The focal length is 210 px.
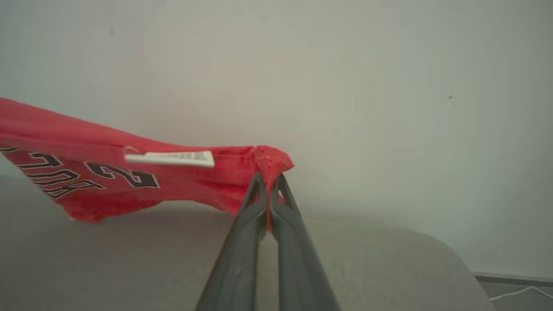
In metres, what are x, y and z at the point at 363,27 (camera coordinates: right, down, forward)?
(0.121, -0.172, 0.284)

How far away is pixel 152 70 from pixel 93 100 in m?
0.157

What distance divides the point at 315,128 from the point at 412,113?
0.155m

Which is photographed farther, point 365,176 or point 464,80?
point 365,176

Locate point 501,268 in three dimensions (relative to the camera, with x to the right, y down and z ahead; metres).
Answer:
(0.571, 0.288, 0.497)

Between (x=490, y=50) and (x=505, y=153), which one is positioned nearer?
(x=490, y=50)

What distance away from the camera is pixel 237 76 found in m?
0.342

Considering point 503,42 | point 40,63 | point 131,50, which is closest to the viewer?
point 503,42

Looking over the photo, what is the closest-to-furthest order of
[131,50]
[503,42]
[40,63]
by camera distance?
[503,42] → [131,50] → [40,63]

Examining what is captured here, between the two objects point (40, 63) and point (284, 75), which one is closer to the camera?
point (284, 75)

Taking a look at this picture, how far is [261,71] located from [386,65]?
184 mm

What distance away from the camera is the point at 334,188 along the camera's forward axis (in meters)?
0.434

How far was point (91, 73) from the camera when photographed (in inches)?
14.64

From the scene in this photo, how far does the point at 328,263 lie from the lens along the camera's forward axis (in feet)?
1.013

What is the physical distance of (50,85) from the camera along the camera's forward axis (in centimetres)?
39.7

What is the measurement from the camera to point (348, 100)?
0.338 meters

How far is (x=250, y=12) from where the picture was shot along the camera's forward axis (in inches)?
11.49

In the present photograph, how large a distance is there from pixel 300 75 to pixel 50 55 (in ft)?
1.493

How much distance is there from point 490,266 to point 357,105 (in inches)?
22.38

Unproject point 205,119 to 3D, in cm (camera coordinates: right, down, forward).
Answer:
(-12.8, -6.5, 39.0)

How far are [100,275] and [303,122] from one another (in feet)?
1.176

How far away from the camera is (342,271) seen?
299 mm

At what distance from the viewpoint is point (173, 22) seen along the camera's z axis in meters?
0.311
